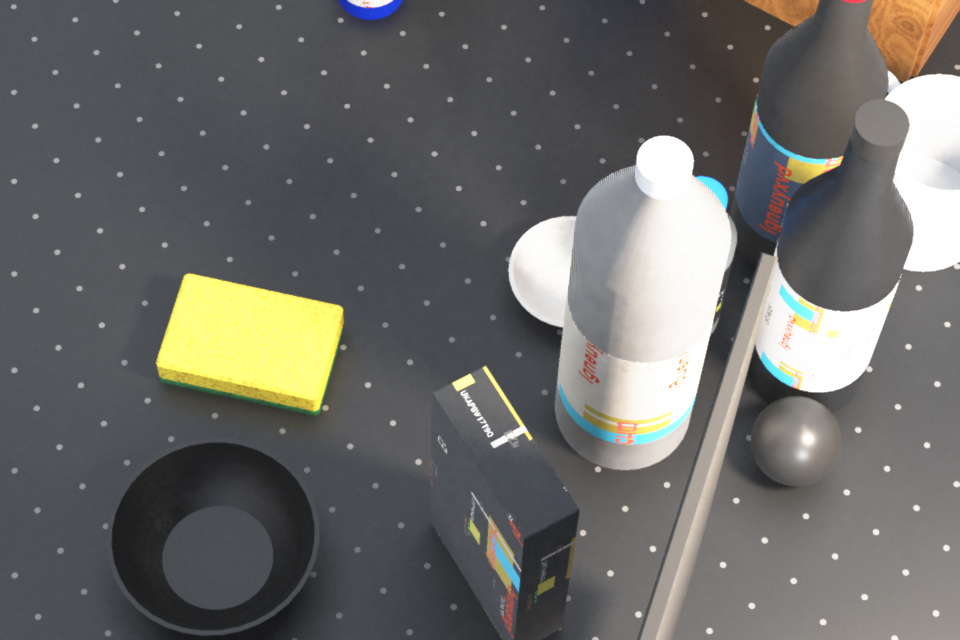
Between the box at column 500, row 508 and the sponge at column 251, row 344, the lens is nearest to the box.
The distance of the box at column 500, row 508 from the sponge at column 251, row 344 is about 0.28 meters.
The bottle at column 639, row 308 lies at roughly 1.36 meters from the camera.
